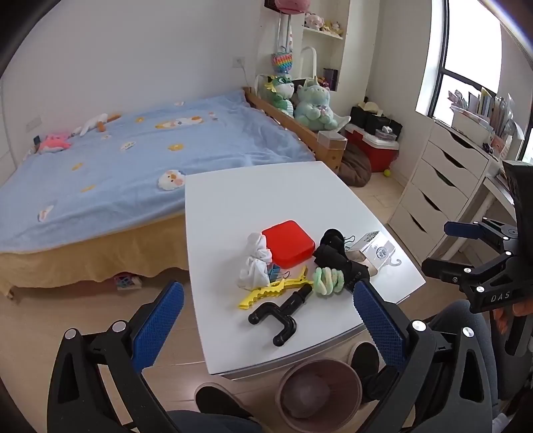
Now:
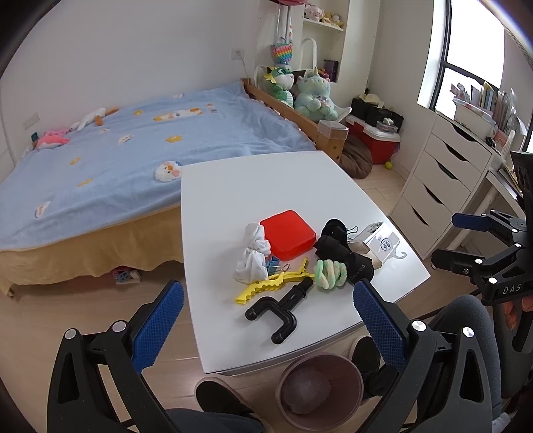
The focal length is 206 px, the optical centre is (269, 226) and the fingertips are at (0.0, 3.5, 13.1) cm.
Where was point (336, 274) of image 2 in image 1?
[334, 281]
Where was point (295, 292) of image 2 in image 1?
[295, 298]
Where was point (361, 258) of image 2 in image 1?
[357, 266]
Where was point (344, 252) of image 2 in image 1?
[341, 260]
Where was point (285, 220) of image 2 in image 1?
[286, 230]
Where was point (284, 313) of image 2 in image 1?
[285, 317]
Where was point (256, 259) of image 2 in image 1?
[258, 266]
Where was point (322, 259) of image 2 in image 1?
[320, 267]
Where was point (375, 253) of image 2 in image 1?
[371, 261]
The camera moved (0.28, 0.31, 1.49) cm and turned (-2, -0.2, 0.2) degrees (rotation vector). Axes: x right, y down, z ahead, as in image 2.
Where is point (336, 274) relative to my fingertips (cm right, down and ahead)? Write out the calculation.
In image 1: (334, 281)
Lens distortion: small
Without the rotation = (334, 281) rotated by (2, 0.2, -0.2) degrees = (334, 273)
Shift in x = 334 - 336 = -2 px, too small to triangulate
Depth by eye ≈ 22.0 cm
Right of the camera ≈ 7.6 cm
Down from the camera ≈ 5.5 cm
From the fingertips = (right, down, depth) - fingertips = (7.6, 5.5, 22.0) - (0.0, 3.5, 13.1) = (7.6, 2.0, 8.9) cm
Between the fingers? no
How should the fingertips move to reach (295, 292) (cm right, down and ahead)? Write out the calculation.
In image 1: (295, 298)
Lens distortion: small
Without the rotation = (295, 298) rotated by (2, 0.2, -0.2) degrees = (296, 290)
Shift in y = 290 - 292 = -2 px, too small to triangulate
Depth by eye ≈ 21.7 cm
Right of the camera ≈ 2.9 cm
Down from the camera ≈ 7.4 cm
From the fingertips = (right, down, depth) - fingertips = (2.9, 7.4, 21.7) - (0.0, 3.5, 13.1) = (2.9, 3.9, 8.6) cm
Between the fingers? no
